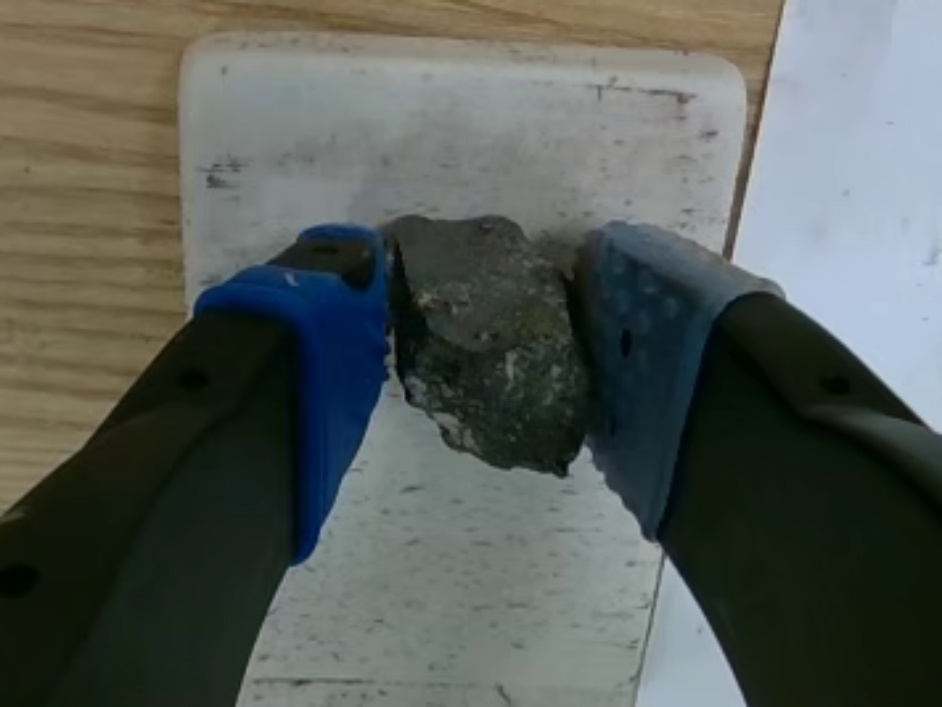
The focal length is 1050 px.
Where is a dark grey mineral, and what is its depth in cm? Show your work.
Pixel: (480, 334)
Opposite edges: (394, 353), (576, 338)
Apparent span = sqrt((576 - 394)^2 + (353 - 338)^2) = 183 px
Physical span: about 2.3 cm
Distance = focal length * physical span / apparent span = 1050 * 2.3 / 183 = 13.2 cm
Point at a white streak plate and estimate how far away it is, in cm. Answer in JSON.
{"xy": [464, 128], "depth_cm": 11.1}
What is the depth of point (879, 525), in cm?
8.7
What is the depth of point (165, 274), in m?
0.131
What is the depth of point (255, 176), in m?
0.112
